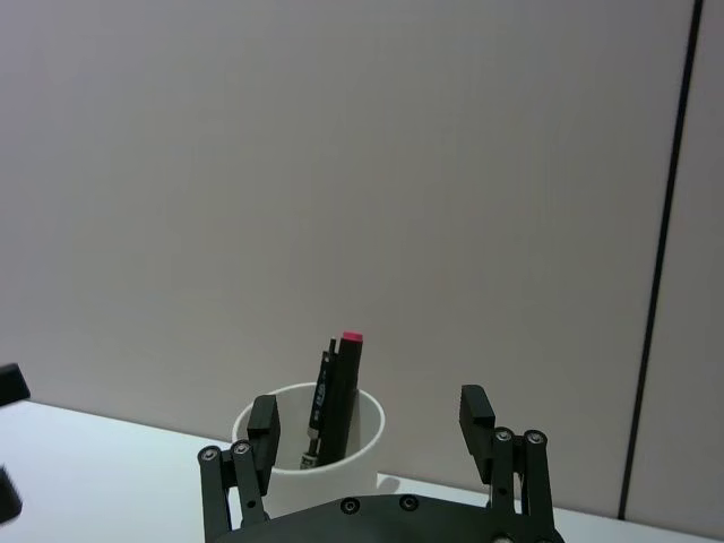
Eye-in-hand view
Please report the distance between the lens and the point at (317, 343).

35.5 cm from the camera.

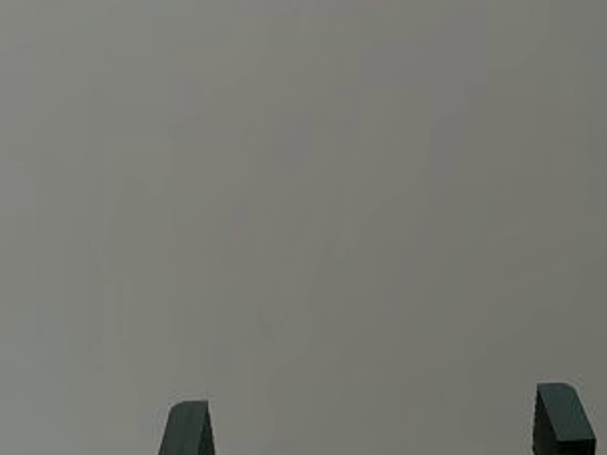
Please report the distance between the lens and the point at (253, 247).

31.3 cm from the camera.

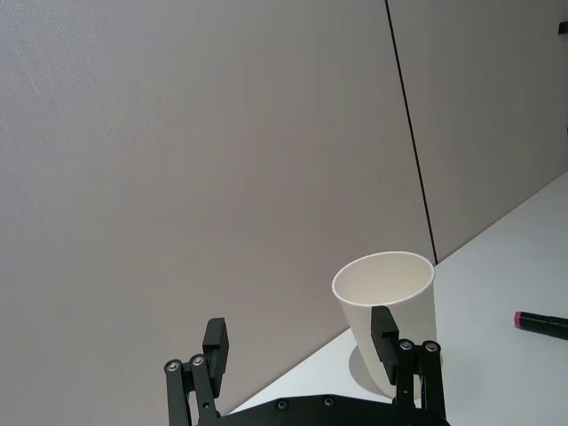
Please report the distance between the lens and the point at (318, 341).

39.8 cm from the camera.

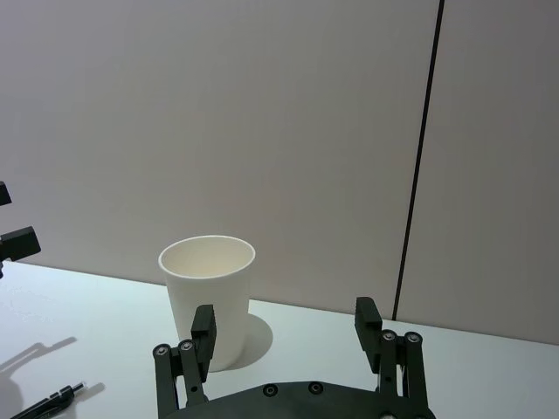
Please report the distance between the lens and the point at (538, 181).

31.9 cm from the camera.

